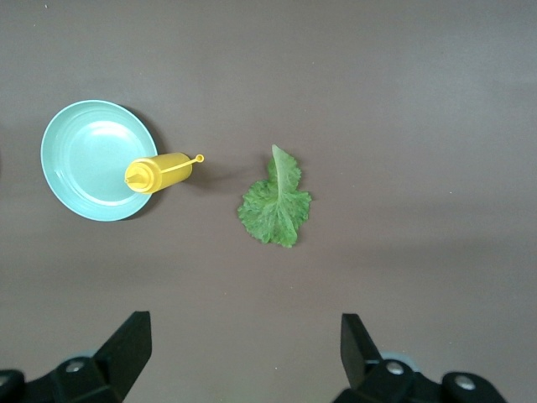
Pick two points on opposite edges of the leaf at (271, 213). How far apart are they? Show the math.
Physical size ≈ 14.3 cm
Opposite edges: (257, 239), (299, 168)
Size in pixels = √((299 − 257)² + (239 − 168)²) = 82 px
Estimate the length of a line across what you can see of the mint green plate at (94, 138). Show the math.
Physical size ≈ 19.6 cm
Opposite edges: (88, 217), (106, 102)
Size in pixels = √((106 − 88)² + (217 − 102)²) = 116 px
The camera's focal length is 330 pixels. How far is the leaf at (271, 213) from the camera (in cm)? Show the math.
Distance from the camera = focal length × physical size / size in pixels = 330 × 14.3 / 82 = 57.5 cm
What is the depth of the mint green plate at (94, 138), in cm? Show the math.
Distance from the camera = focal length × physical size / size in pixels = 330 × 19.6 / 116 = 55.8 cm
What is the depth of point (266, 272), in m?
0.58
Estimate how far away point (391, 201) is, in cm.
54.7
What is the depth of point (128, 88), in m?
0.53
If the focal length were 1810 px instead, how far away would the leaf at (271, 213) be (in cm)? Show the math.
Distance from the camera = focal length × physical size / size in pixels = 1810 × 14.3 / 82 = 315.6 cm
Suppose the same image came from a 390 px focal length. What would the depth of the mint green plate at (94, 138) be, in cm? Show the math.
Distance from the camera = focal length × physical size / size in pixels = 390 × 19.6 / 116 = 65.9 cm
